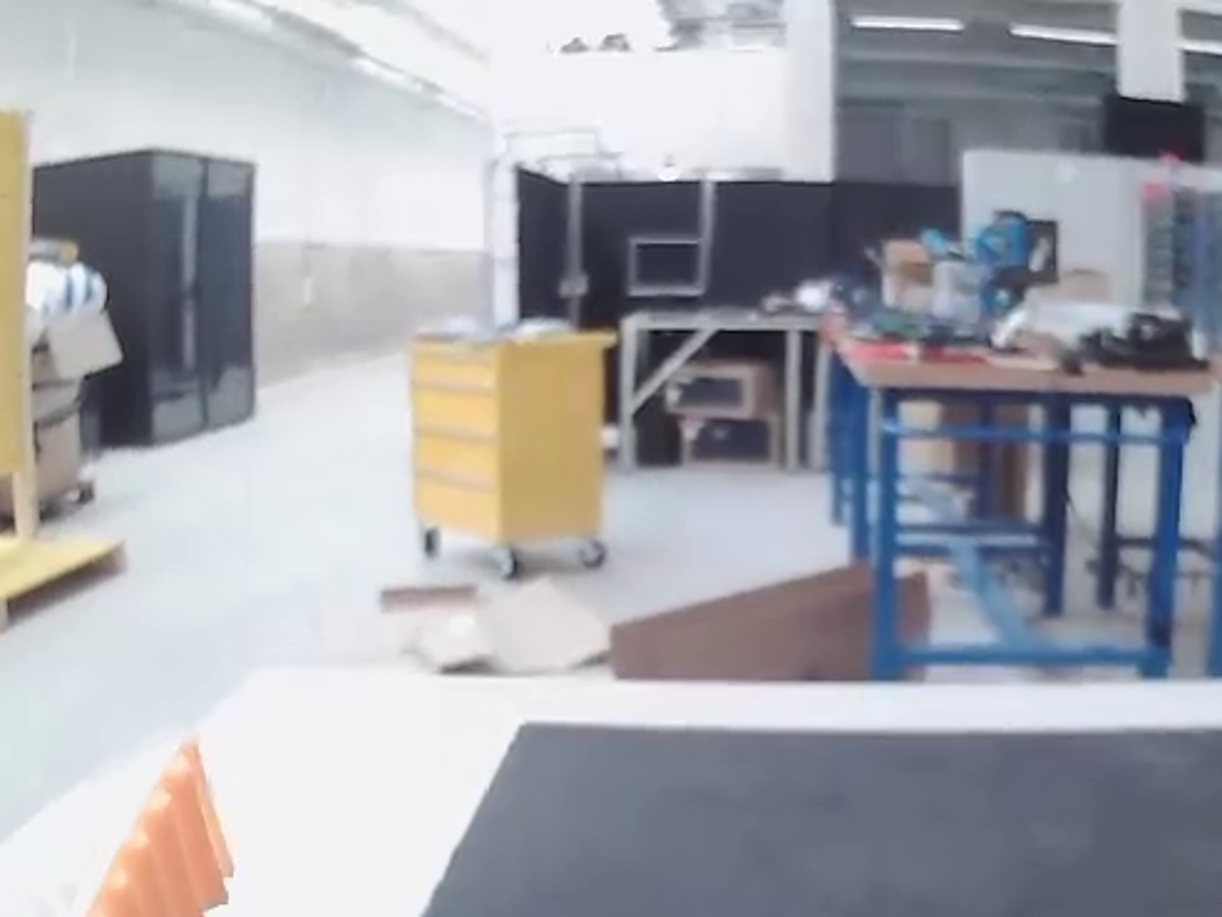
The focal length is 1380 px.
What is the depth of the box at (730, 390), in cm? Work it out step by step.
Actual size ≈ 69.9 cm
Edge pixels: (669, 390), (778, 390)
Apparent size = 778 − 669 = 109 px
Depth = focal length × actual size / apparent size = 1380 × 69.9 / 109 = 885.0 cm
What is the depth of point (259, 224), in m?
8.937
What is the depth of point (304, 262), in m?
9.393
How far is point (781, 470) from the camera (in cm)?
867.5
